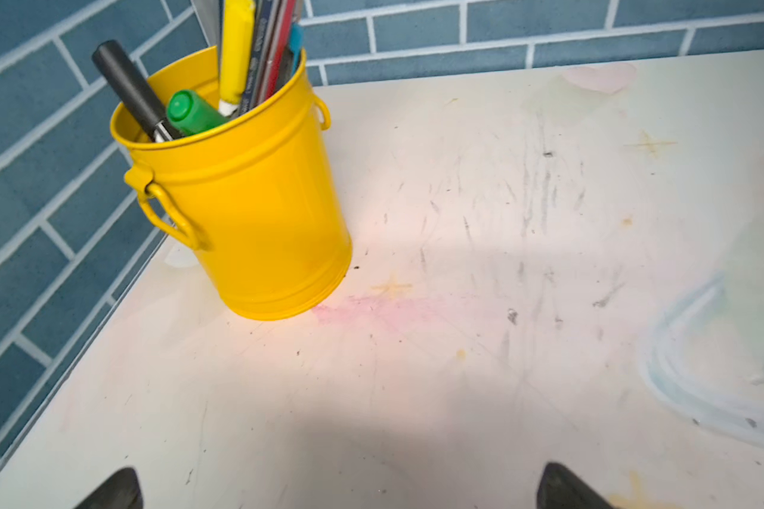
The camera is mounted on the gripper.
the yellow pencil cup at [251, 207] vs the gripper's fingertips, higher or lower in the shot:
Higher
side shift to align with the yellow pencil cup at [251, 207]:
Left: 0.041m
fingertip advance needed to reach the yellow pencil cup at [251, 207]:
0.110m
